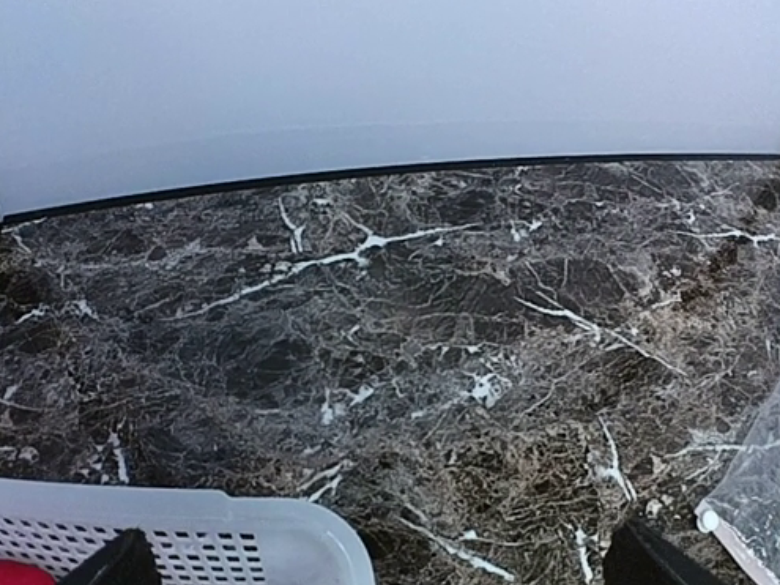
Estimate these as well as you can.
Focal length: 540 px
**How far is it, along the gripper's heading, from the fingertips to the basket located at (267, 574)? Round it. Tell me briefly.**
Approx. 10 cm.

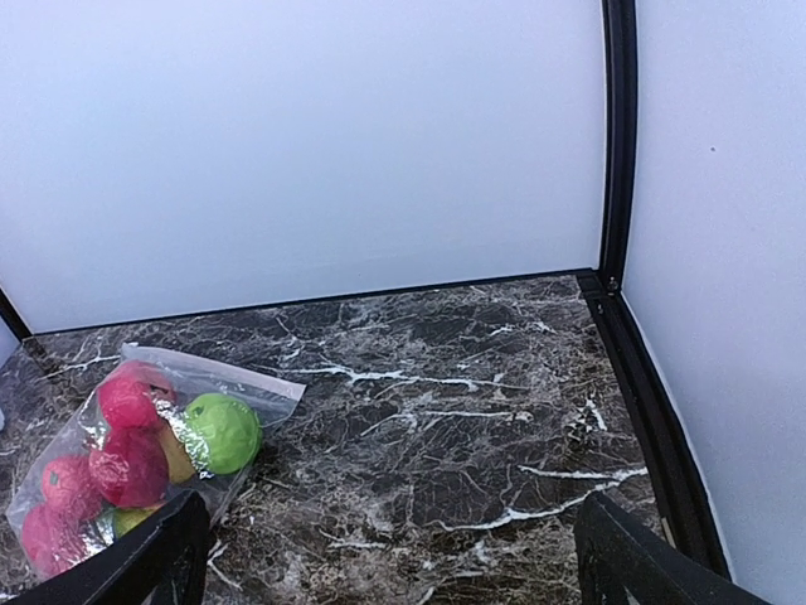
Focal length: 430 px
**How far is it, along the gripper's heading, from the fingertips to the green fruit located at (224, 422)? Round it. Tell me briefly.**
Approx. 22 cm.

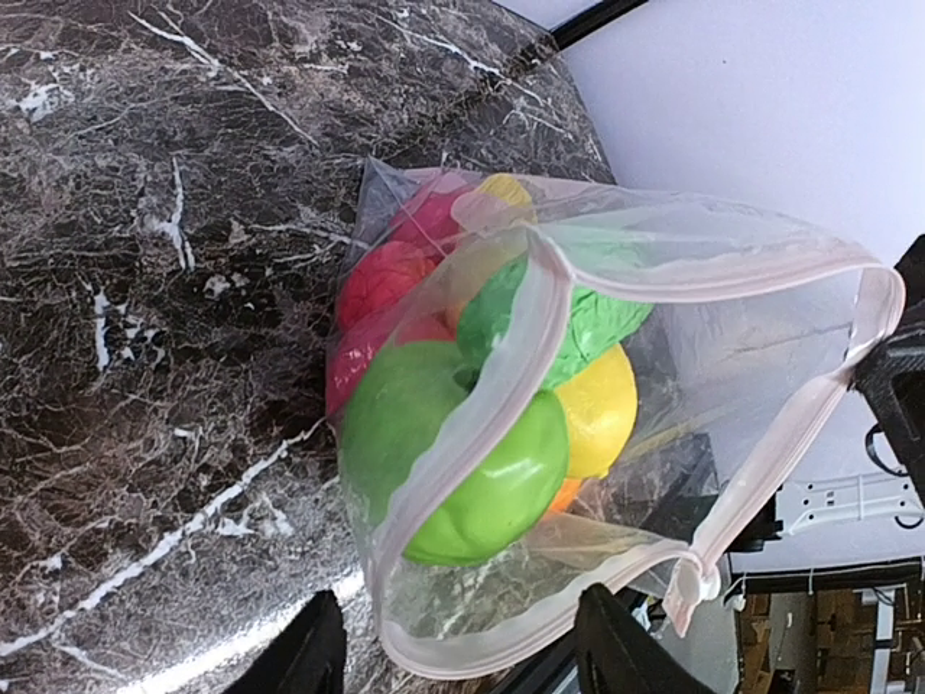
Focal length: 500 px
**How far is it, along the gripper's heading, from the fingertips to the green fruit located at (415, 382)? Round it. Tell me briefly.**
Approx. 7 cm.

